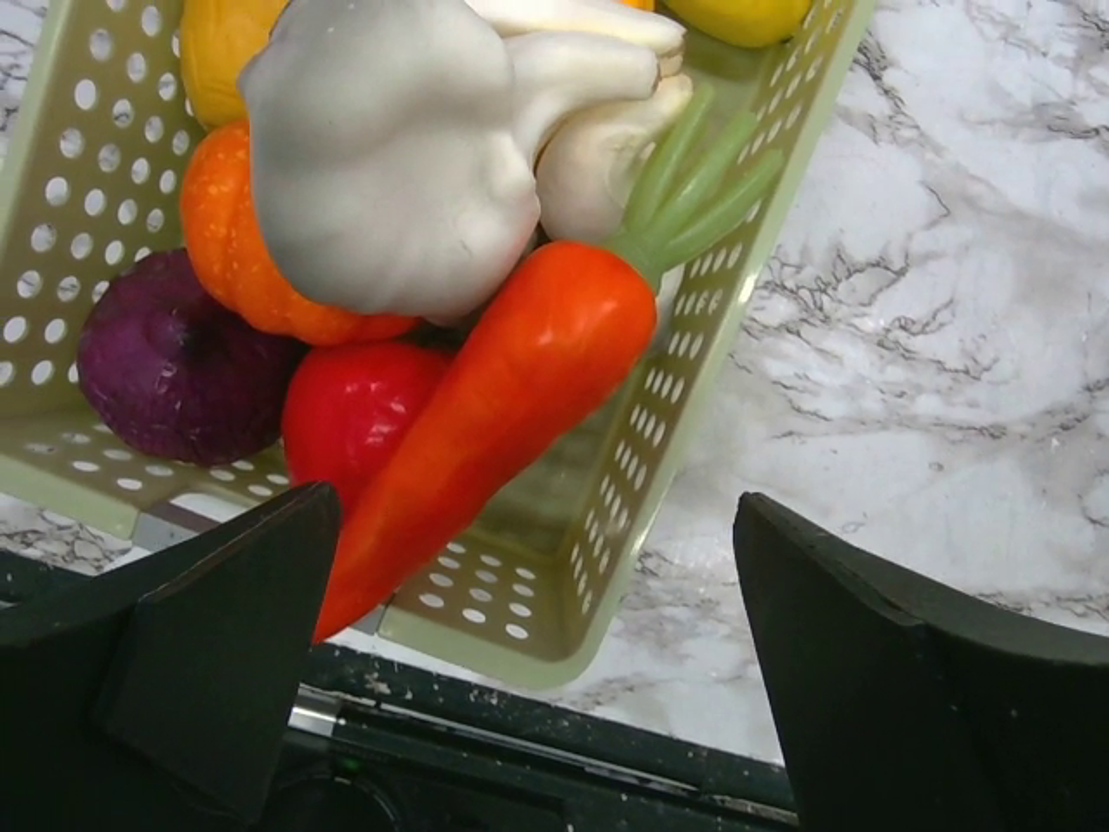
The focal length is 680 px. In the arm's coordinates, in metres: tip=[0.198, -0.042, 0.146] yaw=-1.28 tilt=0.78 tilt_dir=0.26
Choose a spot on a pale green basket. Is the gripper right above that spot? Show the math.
Pale green basket: pixel (517, 605)
Going straight down, the gripper lands at: (533, 476)
Offset right in the picture: about -0.008 m
Offset up in the picture: about -0.053 m
Picture right, in the arm's axes = (cos(yaw), sin(yaw)) = (cos(-1.28), sin(-1.28)) = (0.287, -0.958)
Picture up, in the arm's axes = (-sin(yaw), cos(yaw)) = (0.958, 0.287)
Move = offset right * picture right + offset up * picture up = -0.008 * (0.287, -0.958) + (-0.053) * (0.958, 0.287) = (-0.053, -0.008) m
New position = tip + move = (0.198, -0.042) + (-0.053, -0.008) = (0.145, -0.050) m
Distance to move = sqrt((-0.053)^2 + (-0.008)^2) = 0.054 m
Lined up (within 0.02 m)? 0.054 >= 0.02, so no
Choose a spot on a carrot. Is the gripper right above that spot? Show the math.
Carrot: pixel (567, 328)
Going straight down, the gripper lands at: (533, 476)
Offset right in the picture: about 0.009 m
Offset up in the picture: about 0.041 m
Picture right, in the arm's axes = (cos(yaw), sin(yaw)) = (cos(-1.28), sin(-1.28)) = (0.287, -0.958)
Picture up, in the arm's axes = (-sin(yaw), cos(yaw)) = (0.958, 0.287)
Move = offset right * picture right + offset up * picture up = 0.009 * (0.287, -0.958) + 0.041 * (0.958, 0.287) = (0.042, 0.003) m
New position = tip + move = (0.198, -0.042) + (0.042, 0.003) = (0.240, -0.039) m
Distance to move = sqrt(0.042^2 + 0.003^2) = 0.042 m
Lined up (within 0.02 m)? 0.042 >= 0.02, so no
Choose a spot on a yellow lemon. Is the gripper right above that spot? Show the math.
Yellow lemon: pixel (752, 30)
Going straight down, the gripper lands at: (533, 476)
Offset right in the picture: about 0.076 m
Offset up in the picture: about 0.144 m
Picture right, in the arm's axes = (cos(yaw), sin(yaw)) = (cos(-1.28), sin(-1.28)) = (0.287, -0.958)
Picture up, in the arm's axes = (-sin(yaw), cos(yaw)) = (0.958, 0.287)
Move = offset right * picture right + offset up * picture up = 0.076 * (0.287, -0.958) + 0.144 * (0.958, 0.287) = (0.160, -0.031) m
New position = tip + move = (0.198, -0.042) + (0.160, -0.031) = (0.358, -0.073) m
Distance to move = sqrt(0.160^2 + (-0.031)^2) = 0.163 m
Lined up (within 0.02 m)? 0.163 >= 0.02, so no
